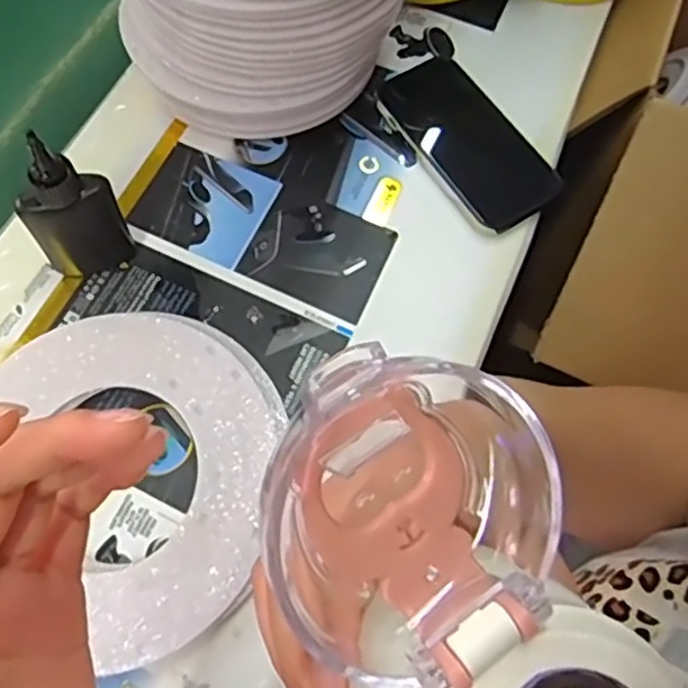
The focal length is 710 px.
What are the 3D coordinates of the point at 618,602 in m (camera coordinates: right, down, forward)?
(0.119, 0.110, 0.341)

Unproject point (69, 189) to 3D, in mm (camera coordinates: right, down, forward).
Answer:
(-158, -89, 390)

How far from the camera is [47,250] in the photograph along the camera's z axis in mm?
444

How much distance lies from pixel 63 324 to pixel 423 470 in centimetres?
35.4

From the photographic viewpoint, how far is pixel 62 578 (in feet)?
0.723

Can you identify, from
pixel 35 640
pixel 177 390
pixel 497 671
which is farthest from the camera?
pixel 177 390

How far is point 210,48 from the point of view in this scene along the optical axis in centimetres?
43.1

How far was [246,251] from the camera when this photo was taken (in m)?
0.497

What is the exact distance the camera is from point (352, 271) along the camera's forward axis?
49.6 centimetres

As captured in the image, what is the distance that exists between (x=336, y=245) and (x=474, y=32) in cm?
23.7

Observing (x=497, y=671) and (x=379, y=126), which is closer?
(x=497, y=671)

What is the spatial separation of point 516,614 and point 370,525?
0.034 meters

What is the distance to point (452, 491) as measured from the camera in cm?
17.0

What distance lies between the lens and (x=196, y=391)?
44.2cm

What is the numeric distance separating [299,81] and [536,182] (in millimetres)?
193

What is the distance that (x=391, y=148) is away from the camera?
1.742 feet

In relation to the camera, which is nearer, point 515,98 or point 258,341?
point 258,341

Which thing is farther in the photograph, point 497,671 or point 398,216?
point 398,216

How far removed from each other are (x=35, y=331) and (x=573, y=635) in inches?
15.79

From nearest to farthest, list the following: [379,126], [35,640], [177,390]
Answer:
[35,640] < [177,390] < [379,126]

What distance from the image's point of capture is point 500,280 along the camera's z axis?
0.493 metres

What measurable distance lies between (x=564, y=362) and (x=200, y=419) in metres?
0.263

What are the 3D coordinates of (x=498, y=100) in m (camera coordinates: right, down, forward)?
(0.120, -0.190, 0.536)
